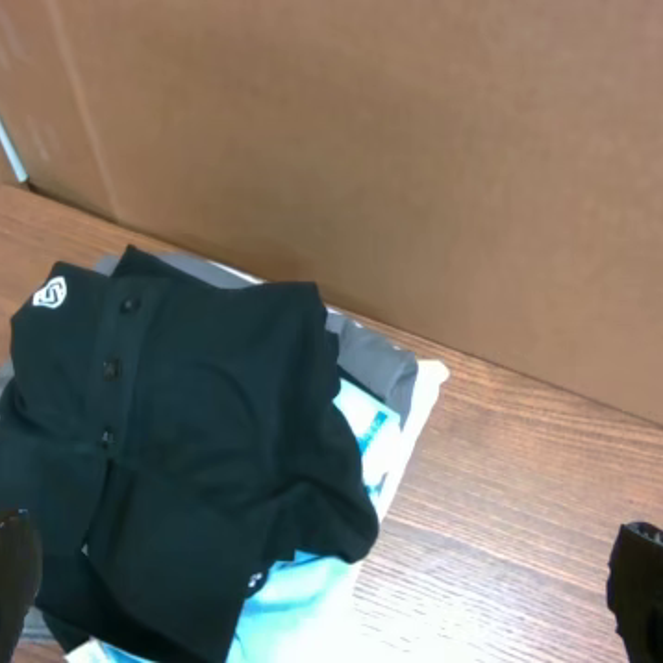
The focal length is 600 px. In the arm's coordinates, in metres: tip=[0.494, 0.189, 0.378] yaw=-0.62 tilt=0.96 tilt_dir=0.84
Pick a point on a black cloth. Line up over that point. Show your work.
Black cloth: at (171, 449)
Going straight down, the gripper lands at: (245, 625)
Offset right in the image ~ -0.049 m
Offset up in the image ~ 0.086 m
Image right, in the arm's axes = (cos(yaw), sin(yaw)) = (cos(-0.62), sin(-0.62)) = (0.814, -0.581)
Image up, in the arm's axes = (-sin(yaw), cos(yaw)) = (0.581, 0.814)
Move = offset right * image right + offset up * image up = -0.049 * (0.814, -0.581) + 0.086 * (0.581, 0.814) = (0.010, 0.098) m
Target = tip + move = (0.494, 0.189) + (0.010, 0.098) = (0.504, 0.287) m
Distance to move = sqrt(0.010**2 + 0.098**2) = 0.099 m
Lined up before moving (within 0.02 m)? 0.099 >= 0.02, so no
